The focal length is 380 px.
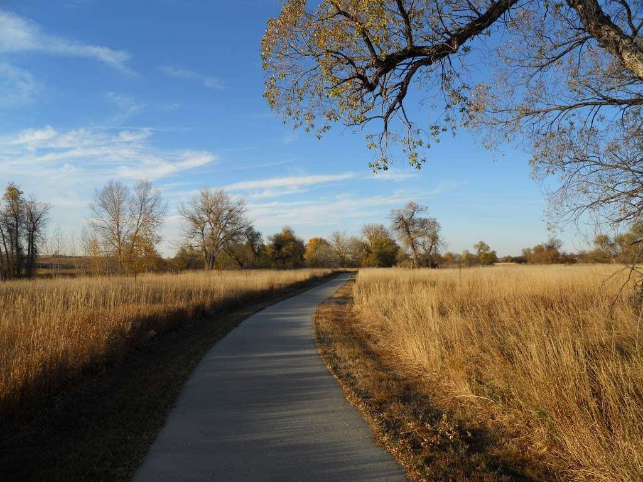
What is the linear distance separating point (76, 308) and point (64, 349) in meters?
3.71

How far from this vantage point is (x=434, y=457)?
12.2ft

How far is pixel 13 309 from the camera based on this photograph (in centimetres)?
783

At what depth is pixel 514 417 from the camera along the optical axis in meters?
4.42

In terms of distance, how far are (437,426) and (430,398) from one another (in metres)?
1.17

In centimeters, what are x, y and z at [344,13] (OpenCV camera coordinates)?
(39, -389, 646)

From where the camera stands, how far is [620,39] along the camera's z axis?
542cm

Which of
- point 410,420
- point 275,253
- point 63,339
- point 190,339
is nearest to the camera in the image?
point 410,420

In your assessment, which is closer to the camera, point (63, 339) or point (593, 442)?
point (593, 442)

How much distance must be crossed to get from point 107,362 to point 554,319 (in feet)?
28.2

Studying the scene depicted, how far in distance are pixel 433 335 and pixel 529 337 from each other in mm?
1980

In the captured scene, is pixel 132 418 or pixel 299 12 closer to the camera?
pixel 132 418

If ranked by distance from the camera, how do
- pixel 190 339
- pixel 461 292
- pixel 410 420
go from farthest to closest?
pixel 461 292 > pixel 190 339 > pixel 410 420

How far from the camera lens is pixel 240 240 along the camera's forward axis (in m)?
54.4

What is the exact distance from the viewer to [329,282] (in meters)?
42.5

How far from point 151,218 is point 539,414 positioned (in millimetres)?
29220

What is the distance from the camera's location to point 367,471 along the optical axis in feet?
11.4

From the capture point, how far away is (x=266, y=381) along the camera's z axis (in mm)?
6328

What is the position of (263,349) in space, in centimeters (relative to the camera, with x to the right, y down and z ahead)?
(-135, 252, 880)

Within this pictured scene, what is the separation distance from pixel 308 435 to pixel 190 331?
8.09m

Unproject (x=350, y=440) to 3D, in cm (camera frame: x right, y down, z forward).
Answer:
(32, 216, 409)

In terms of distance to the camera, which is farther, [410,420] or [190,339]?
[190,339]

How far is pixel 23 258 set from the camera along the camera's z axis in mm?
38969
